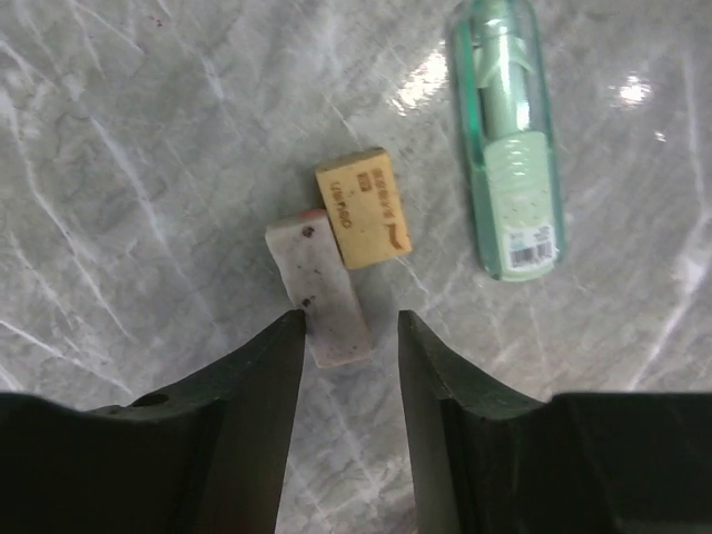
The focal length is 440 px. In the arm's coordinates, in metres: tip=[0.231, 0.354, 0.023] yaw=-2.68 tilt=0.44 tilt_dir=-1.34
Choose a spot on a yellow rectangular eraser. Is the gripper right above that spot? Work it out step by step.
Yellow rectangular eraser: pixel (363, 209)
Going straight down, the gripper lands at: (348, 318)
Offset right in the picture ≈ 0.005 m
Offset up in the picture ≈ 0.039 m
Picture right, in the arm's axes = (cos(yaw), sin(yaw)) = (cos(-2.68), sin(-2.68)) = (-0.895, -0.445)
Picture up, in the arm's axes = (-sin(yaw), cos(yaw)) = (0.445, -0.895)
Move = offset right × picture right + offset up × picture up = 0.005 × (-0.895, -0.445) + 0.039 × (0.445, -0.895) = (0.013, -0.037) m
Goal = tip + move = (0.231, 0.354) + (0.013, -0.037) = (0.244, 0.317) m
Distance to move = √(0.013² + (-0.037)²) = 0.039 m
Lined up (within 0.02 m)? 0.039 ≥ 0.02, so no
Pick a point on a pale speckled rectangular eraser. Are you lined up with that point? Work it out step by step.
Pale speckled rectangular eraser: pixel (317, 293)
Going straight down, the gripper lands at: (348, 318)
Offset right in the picture ≈ -0.010 m
Offset up in the picture ≈ 0.012 m
Picture right, in the arm's axes = (cos(yaw), sin(yaw)) = (cos(-2.68), sin(-2.68)) = (-0.895, -0.445)
Picture up, in the arm's axes = (-sin(yaw), cos(yaw)) = (0.445, -0.895)
Move = offset right × picture right + offset up × picture up = -0.010 × (-0.895, -0.445) + 0.012 × (0.445, -0.895) = (0.014, -0.006) m
Goal = tip + move = (0.231, 0.354) + (0.014, -0.006) = (0.245, 0.348) m
Distance to move = √(0.014² + (-0.006)²) = 0.015 m
Lined up (within 0.02 m)? 0.015 < 0.02, so yes
